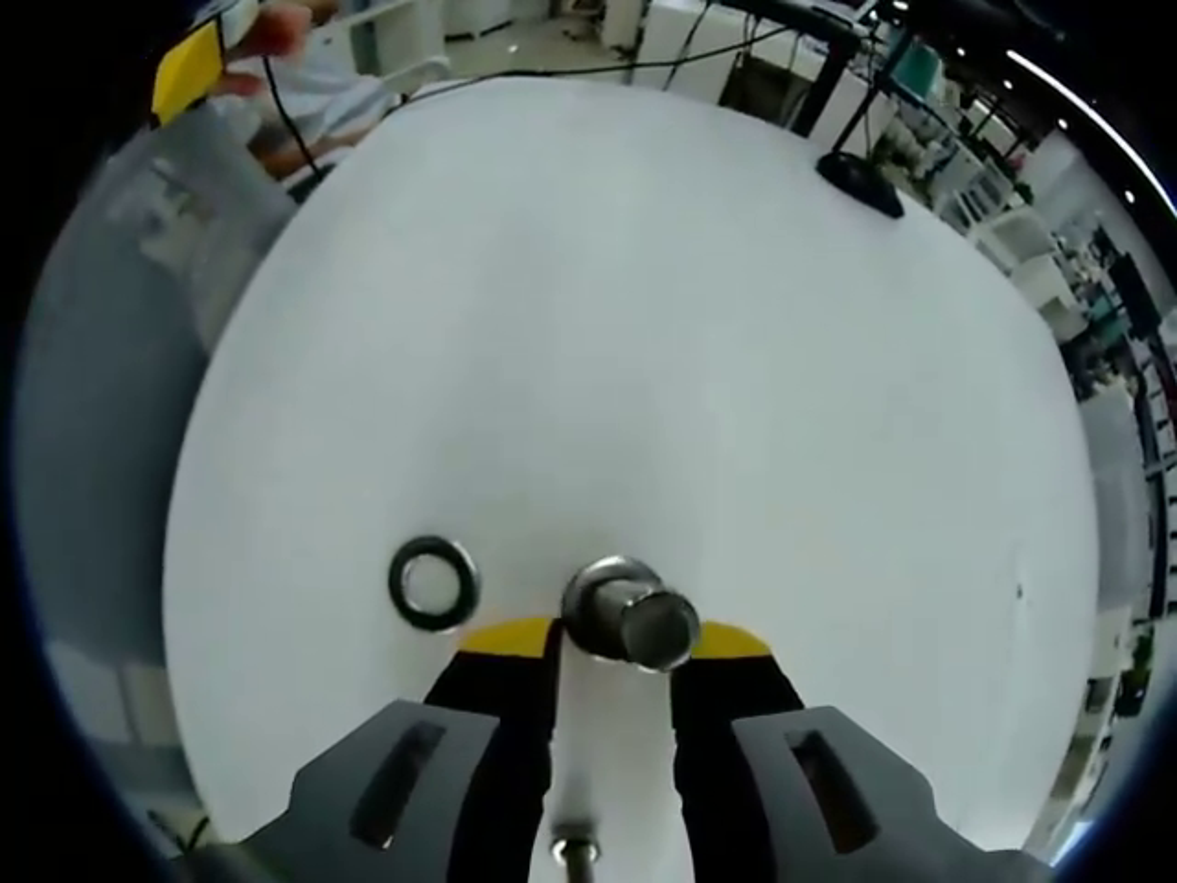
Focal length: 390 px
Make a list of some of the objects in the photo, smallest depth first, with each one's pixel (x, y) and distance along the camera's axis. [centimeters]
- black ring: [464, 607]; 12.4 cm
- black stand: [854, 175]; 23.3 cm

